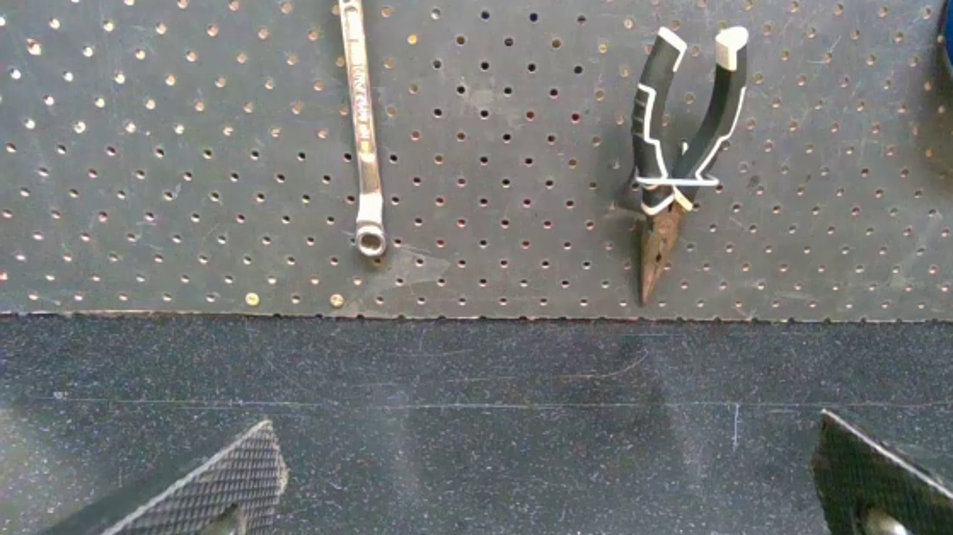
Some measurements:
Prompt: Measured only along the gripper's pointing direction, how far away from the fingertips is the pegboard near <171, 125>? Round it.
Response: About 9 inches.

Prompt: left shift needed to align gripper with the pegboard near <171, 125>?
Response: Yes.

